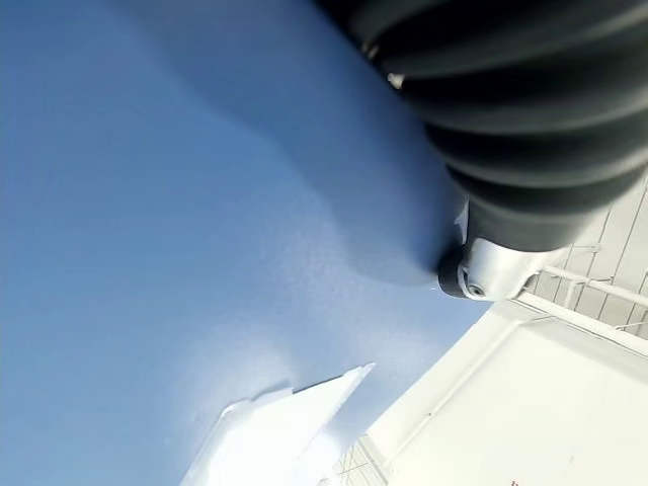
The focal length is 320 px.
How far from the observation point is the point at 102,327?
75 mm

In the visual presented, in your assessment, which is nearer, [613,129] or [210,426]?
[613,129]

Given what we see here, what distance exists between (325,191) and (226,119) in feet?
0.097

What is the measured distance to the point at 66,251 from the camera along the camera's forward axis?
6.3 centimetres

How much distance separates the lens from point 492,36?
5.1 cm

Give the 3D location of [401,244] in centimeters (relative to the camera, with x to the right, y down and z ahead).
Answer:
(2.4, -0.5, 10.8)

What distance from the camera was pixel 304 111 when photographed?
0.231 feet

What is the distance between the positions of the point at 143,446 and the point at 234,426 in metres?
0.030

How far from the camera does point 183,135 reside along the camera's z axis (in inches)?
2.45

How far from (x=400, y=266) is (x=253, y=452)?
0.101 metres

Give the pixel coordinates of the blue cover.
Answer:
(182, 252)

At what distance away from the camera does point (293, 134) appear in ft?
0.236

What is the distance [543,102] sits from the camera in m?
0.052

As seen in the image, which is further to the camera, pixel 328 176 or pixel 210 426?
pixel 210 426

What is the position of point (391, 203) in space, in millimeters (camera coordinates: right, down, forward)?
(18, -17, 95)

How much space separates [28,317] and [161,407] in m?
0.047

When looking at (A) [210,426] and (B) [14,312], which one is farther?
(A) [210,426]

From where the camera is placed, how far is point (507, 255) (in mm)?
88
